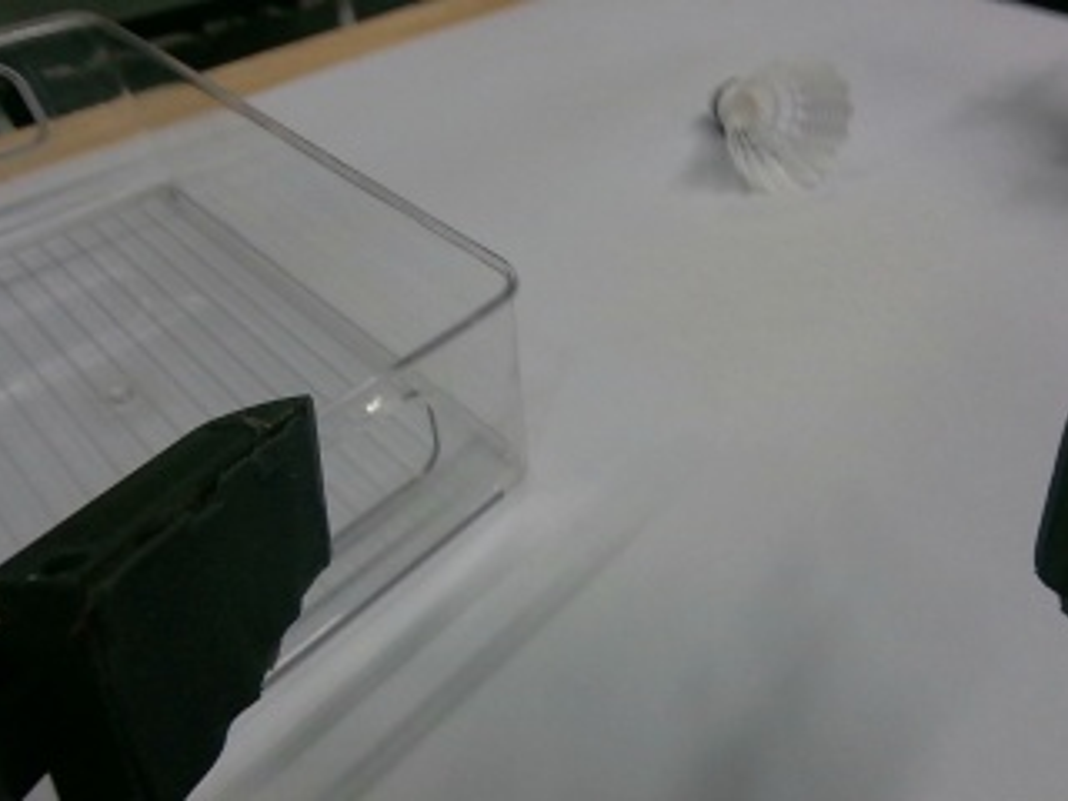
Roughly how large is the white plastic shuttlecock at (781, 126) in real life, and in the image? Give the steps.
Actual size ≈ 6.2 cm
Opposite edges: (722, 126), (846, 126)
Size in pixels = 846 - 722 = 124 px
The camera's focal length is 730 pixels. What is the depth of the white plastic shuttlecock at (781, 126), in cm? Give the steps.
Depth = focal length * actual size / size in pixels = 730 * 6.2 / 124 = 36.5 cm
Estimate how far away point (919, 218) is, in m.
0.35
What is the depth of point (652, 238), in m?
0.33
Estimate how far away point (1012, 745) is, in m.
0.18
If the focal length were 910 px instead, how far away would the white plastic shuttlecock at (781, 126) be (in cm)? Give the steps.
Depth = focal length * actual size / size in pixels = 910 * 6.2 / 124 = 45.5 cm
